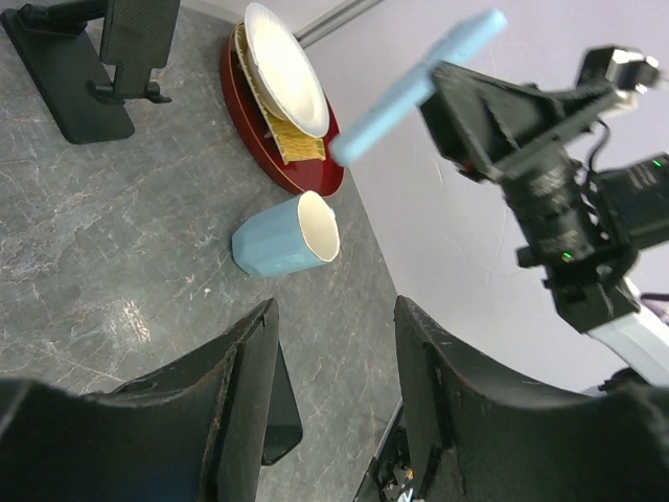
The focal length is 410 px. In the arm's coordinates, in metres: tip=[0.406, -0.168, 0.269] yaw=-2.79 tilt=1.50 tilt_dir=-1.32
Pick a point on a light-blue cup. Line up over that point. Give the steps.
Light-blue cup: at (289, 237)
Going straight down, the gripper lands at: (23, 400)
Error right in the image ≈ 0.150 m
Error up in the image ≈ 0.182 m
Image right, in the arm's axes = (cos(yaw), sin(yaw)) = (cos(-2.79), sin(-2.79)) = (-0.939, -0.344)
Image up, in the arm's axes = (-sin(yaw), cos(yaw)) = (0.344, -0.939)
Move = error right * image right + error up * image up = 0.150 * (-0.939, -0.344) + 0.182 * (0.344, -0.939) = (-0.078, -0.222) m
Target = tip + move = (0.406, -0.168) + (-0.078, -0.222) = (0.328, -0.390) m
Distance to move = sqrt((-0.078)^2 + (-0.222)^2) = 0.235 m
Already lined up (within 0.02 m)? 0.235 >= 0.02, so no
